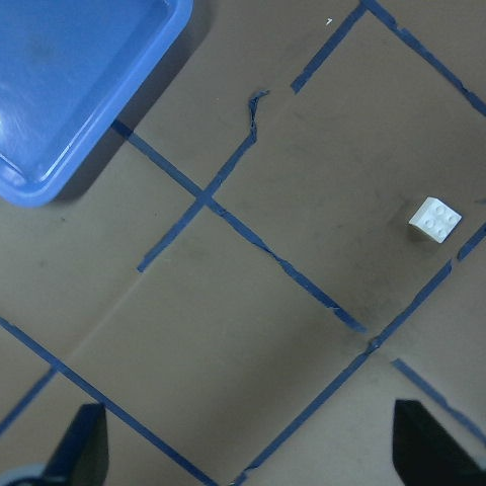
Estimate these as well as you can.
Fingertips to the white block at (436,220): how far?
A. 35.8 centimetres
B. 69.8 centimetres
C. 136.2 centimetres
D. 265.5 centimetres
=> A
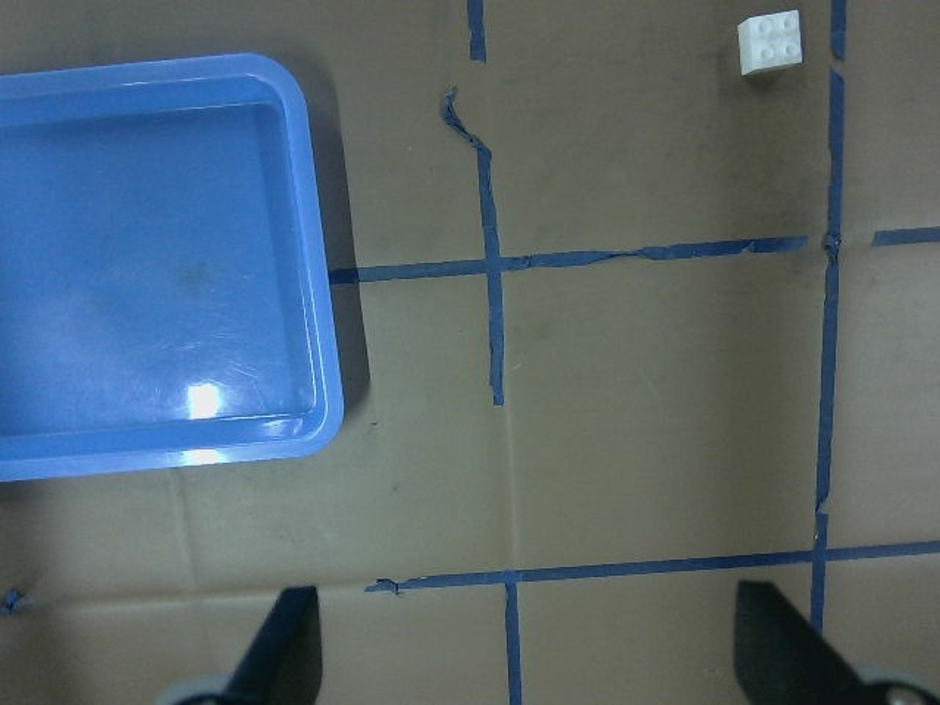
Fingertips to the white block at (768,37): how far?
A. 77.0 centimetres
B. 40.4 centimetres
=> B
